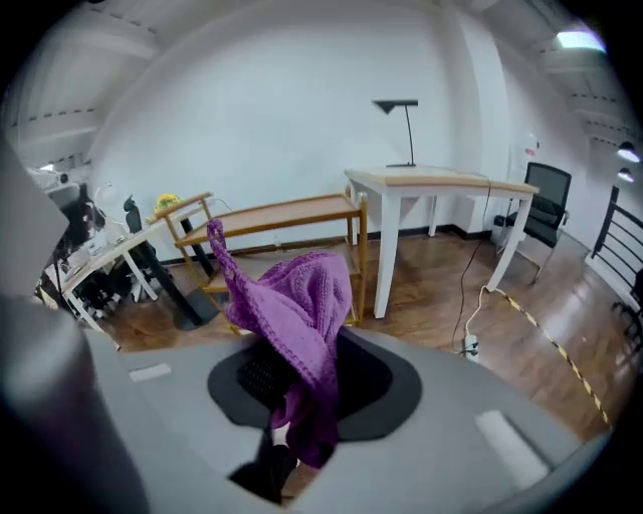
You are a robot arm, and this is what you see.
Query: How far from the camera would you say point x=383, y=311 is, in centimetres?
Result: 78.0 centimetres
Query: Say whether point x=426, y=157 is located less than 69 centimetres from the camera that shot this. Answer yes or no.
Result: no
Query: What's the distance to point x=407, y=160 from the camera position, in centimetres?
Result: 108.3 centimetres
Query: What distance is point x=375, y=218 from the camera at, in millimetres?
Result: 1367 millimetres
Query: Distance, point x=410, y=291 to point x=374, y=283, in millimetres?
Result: 255 millimetres
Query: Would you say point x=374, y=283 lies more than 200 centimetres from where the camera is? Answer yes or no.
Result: no
